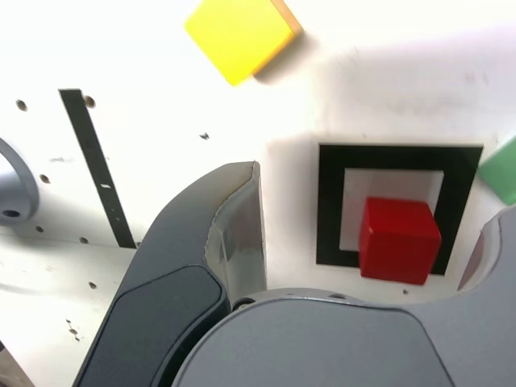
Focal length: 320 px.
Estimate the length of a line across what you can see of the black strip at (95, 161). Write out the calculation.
Actual size: about 14.9 cm
Edge pixels: (69, 89), (128, 248)
Size in pixels = sqrt((128 - 69)^2 + (248 - 89)^2) = 170 px
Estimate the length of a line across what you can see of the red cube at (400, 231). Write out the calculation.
Actual size: about 5.4 cm
Edge pixels: (394, 280), (405, 200)
Size in pixels = sqrt((405 - 394)^2 + (280 - 200)^2) = 81 px
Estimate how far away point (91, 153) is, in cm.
25.6
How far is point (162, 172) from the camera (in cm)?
25.0
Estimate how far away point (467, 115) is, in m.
0.18
